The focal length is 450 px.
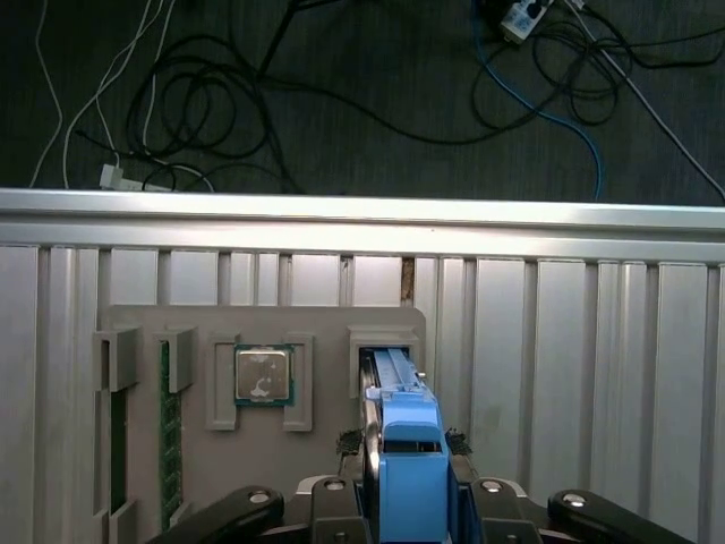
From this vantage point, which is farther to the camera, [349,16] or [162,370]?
[349,16]

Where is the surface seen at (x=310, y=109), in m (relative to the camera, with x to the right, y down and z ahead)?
(-0.128, -0.418, 1.110)

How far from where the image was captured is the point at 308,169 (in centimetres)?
111.2

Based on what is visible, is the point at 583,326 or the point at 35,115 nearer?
the point at 583,326

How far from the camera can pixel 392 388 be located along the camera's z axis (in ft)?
0.54

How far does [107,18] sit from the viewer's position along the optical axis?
44.29 inches

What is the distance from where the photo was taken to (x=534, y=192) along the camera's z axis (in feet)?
3.64

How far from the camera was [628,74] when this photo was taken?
1.10 meters

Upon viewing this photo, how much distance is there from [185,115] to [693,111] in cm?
127.0

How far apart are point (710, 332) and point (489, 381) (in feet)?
0.49

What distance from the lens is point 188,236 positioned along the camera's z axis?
0.953 ft

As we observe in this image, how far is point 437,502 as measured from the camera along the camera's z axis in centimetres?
13.1

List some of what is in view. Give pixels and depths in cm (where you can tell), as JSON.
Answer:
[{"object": "square processor chip", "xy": [262, 375], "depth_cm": 27.0}, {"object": "grey fixture", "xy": [225, 330], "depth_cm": 27.9}, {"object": "green memory stick", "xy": [170, 436], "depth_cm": 26.7}, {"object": "disk", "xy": [394, 383], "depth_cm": 17.9}, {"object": "power strip", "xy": [522, 13]}, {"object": "dark carpeted floor", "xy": [339, 115], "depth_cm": 110.9}]

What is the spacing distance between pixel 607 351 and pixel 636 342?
0.064ft

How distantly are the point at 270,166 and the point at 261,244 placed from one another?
87.8cm

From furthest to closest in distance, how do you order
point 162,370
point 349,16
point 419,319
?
point 349,16 → point 419,319 → point 162,370

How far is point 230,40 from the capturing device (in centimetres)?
111.0

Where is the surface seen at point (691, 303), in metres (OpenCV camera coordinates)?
(0.215, 0.017, 0.289)
